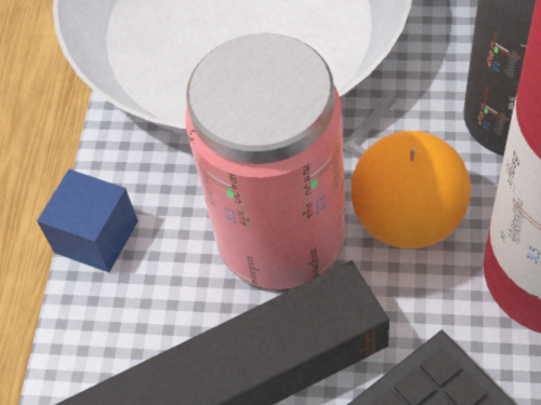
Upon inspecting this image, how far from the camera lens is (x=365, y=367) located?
0.579 m

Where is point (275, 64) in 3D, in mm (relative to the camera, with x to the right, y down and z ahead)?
(2, -69, 511)

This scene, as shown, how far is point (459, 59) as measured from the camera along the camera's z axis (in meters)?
0.689

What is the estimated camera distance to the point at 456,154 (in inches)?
23.07

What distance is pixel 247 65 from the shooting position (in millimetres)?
512

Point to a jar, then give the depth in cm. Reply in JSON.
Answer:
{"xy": [269, 158], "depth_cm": 49.2}

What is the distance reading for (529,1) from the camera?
0.536 meters

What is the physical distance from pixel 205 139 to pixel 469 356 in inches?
7.65

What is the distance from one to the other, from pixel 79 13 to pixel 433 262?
0.972 ft

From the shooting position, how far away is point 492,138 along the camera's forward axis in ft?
2.090

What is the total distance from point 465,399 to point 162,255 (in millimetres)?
203

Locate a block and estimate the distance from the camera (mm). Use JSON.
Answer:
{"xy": [88, 220], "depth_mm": 599}

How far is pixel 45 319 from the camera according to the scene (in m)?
0.612

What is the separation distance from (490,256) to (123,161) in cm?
24.5

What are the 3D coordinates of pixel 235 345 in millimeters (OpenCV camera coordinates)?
(-19, 77, 551)

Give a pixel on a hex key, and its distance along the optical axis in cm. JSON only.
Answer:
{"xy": [367, 126], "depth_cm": 65.9}

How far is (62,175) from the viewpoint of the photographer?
152.0 cm

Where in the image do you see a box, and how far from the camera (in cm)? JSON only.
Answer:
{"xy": [218, 377], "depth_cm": 54.2}
